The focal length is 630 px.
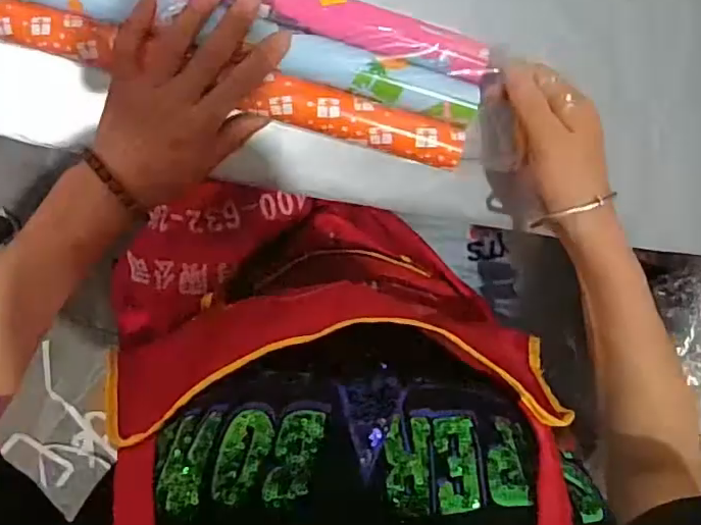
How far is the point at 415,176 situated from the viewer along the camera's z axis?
45.1cm

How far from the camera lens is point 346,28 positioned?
368 mm

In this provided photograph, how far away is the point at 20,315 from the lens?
347mm

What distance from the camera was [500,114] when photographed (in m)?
0.39

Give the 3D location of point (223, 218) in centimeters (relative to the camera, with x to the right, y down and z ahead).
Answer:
(-10.2, -3.5, 50.0)

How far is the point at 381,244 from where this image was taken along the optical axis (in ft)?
1.81

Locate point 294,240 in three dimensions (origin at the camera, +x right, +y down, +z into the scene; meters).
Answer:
(-0.047, -0.019, 0.529)

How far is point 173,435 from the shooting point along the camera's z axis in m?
0.27

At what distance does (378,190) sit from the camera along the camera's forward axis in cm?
44.7

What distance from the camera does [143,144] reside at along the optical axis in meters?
0.36

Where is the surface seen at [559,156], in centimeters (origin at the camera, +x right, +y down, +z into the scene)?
(12.5, -5.8, 35.6)

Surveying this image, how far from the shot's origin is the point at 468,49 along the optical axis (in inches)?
14.72
